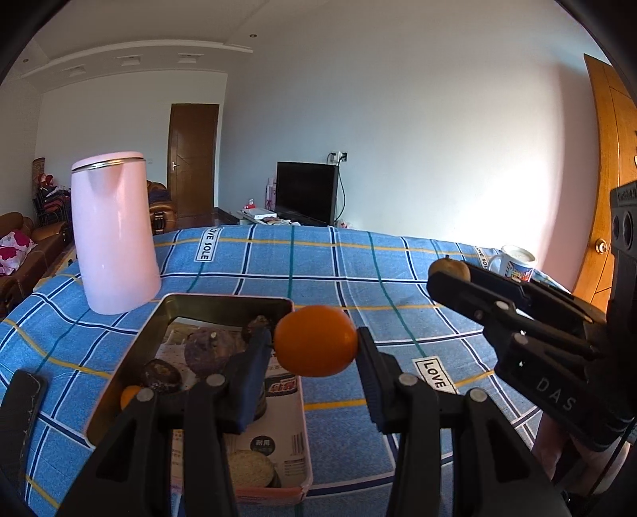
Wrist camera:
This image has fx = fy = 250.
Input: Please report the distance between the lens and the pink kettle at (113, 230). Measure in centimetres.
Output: Estimated at 23.1 cm.
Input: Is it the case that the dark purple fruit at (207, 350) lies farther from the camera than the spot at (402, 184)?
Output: no
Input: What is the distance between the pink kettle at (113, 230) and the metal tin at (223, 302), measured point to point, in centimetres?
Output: approx 17.9 cm
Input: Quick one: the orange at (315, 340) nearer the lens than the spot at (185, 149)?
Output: yes
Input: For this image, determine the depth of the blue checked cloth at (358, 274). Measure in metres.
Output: Around 0.422 m.
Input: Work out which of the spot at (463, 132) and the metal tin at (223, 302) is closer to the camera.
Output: The metal tin at (223, 302) is in front.
